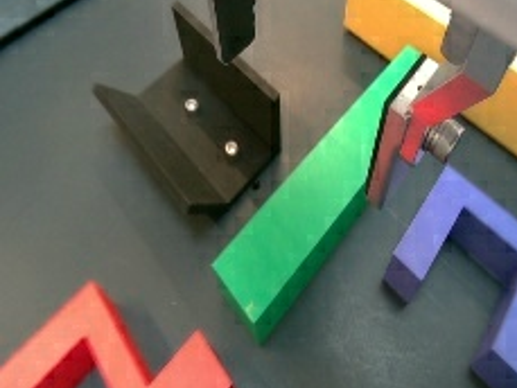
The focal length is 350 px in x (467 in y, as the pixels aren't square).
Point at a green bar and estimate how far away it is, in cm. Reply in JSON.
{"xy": [276, 256], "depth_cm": 20.5}
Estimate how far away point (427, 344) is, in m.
0.217
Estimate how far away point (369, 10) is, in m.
0.308
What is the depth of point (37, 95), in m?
0.315
